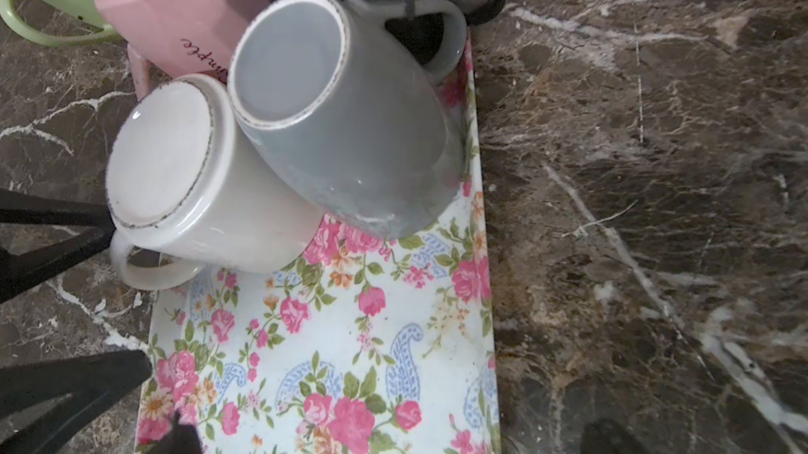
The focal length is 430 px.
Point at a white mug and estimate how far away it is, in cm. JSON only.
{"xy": [200, 203], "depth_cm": 18.9}
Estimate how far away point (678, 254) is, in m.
0.18
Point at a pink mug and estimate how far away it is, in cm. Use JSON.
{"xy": [178, 1], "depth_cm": 20.1}
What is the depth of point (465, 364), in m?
0.20
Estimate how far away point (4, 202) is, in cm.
19.8
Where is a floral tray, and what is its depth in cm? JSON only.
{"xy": [325, 366], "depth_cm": 22.9}
